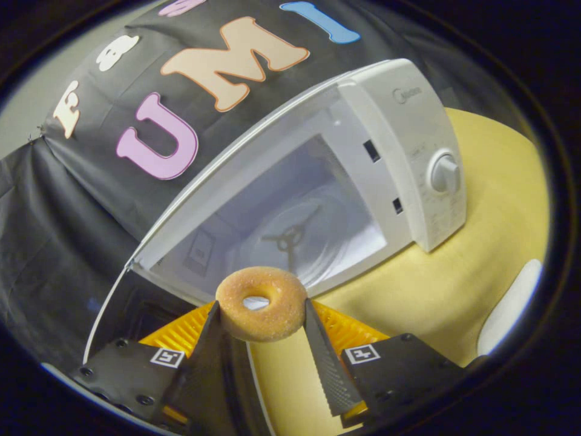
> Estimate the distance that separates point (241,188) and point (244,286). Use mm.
93
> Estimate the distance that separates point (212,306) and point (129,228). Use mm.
697
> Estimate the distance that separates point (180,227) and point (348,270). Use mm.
222
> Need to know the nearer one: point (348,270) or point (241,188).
point (241,188)
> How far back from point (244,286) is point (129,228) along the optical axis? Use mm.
411
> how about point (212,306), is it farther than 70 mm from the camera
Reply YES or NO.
YES
